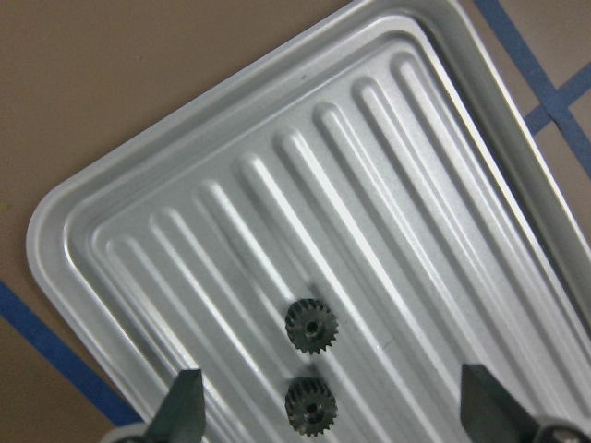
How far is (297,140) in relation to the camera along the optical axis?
18.0 centimetres

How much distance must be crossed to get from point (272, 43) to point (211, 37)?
2.5 cm

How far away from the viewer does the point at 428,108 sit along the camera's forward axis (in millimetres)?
187

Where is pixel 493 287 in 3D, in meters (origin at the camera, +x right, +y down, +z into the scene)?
(0.091, 0.031, 0.200)

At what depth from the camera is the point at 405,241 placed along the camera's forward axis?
19.1cm

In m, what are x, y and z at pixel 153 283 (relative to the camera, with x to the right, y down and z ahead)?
(-0.059, 0.026, 0.177)

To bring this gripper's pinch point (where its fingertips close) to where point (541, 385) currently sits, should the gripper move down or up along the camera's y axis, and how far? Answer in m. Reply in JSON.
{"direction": "down", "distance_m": 0.022}

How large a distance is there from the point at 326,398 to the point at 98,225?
117 millimetres

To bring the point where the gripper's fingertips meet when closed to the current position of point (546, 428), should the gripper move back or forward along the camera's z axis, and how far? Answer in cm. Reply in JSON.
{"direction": "back", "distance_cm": 5.5}

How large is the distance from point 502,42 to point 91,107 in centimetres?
17.7

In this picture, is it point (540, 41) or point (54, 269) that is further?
point (540, 41)

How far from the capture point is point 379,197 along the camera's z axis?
0.188 metres

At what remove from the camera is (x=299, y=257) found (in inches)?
7.28

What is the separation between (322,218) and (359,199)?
0.71 inches

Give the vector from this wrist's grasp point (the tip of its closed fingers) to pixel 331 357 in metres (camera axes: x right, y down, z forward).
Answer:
(0.004, 0.003, 0.031)

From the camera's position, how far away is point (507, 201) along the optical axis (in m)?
0.198

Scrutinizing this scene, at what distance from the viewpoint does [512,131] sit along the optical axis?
0.621ft

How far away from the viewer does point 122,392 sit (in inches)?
7.12

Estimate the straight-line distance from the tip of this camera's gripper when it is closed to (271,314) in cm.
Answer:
3.9

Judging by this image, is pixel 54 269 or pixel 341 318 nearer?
pixel 54 269

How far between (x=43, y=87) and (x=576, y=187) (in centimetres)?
23.6

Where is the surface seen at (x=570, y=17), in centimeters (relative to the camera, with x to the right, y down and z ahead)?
(12.4, -9.3, 19.4)

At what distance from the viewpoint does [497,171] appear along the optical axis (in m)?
0.196

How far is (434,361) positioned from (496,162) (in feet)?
0.313
